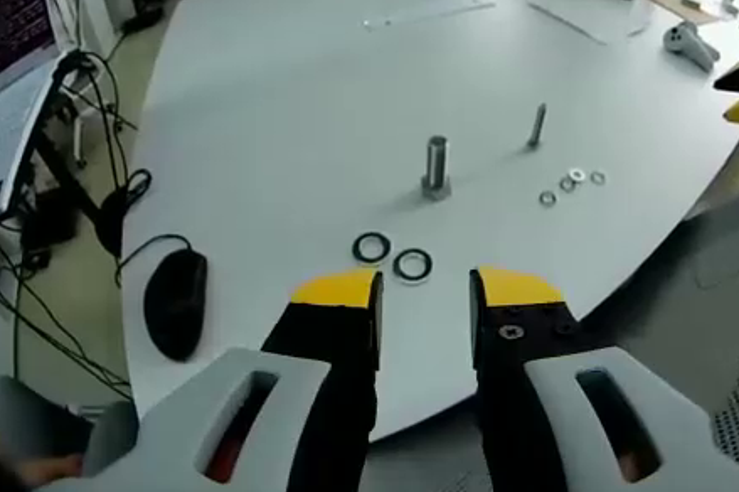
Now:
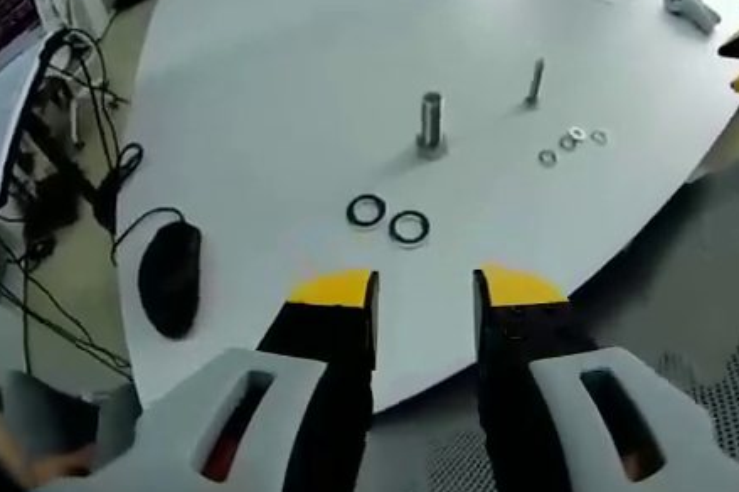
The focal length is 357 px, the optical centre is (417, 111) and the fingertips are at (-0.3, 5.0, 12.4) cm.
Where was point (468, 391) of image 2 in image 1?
[468, 420]
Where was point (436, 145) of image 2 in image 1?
[441, 187]
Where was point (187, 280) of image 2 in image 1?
[192, 305]
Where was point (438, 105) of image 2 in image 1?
[443, 148]
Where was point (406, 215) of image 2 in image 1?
[410, 253]
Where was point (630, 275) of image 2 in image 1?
[626, 314]
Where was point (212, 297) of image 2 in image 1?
[217, 323]
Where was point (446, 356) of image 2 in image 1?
[447, 386]
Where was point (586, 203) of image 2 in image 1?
[585, 241]
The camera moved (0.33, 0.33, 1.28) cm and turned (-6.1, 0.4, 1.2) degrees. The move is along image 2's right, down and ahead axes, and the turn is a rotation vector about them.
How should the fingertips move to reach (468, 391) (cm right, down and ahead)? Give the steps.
Match in image 1: (468, 420)
Lens distortion: too large to triangulate
Estimated depth ≈ 20.1 cm
Right of the camera ≈ 3.8 cm
Down from the camera ≈ 20.7 cm
From the fingertips = (right, down, depth) − fingertips = (3.8, 20.7, 20.1) − (-0.3, 5.0, 12.4) = (4.1, 15.7, 7.7) cm
Between the fingers? no
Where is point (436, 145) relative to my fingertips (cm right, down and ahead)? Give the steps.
Match in image 1: (441, 187)
Lens distortion: small
Without the rotation = (441, 187) rotated by (6.1, -0.4, -1.2) degrees = (439, 148)
Parallax in x = 439 − 436 = 3 px, too small to triangulate
Estimated depth ≈ 35.0 cm
Right of the camera = (x − centre x) × depth ÷ focal length = (436 − 417) × 35.0 ÷ 357 = 1.9 cm
Down from the camera = (y − centre y) × depth ÷ focal length = (145 − 111) × 35.0 ÷ 357 = 3.3 cm
From the fingertips = (right, down, depth) − fingertips = (1.9, 3.3, 35.0) − (-0.3, 5.0, 12.4) = (2.2, -1.7, 22.6) cm
Between the fingers? no
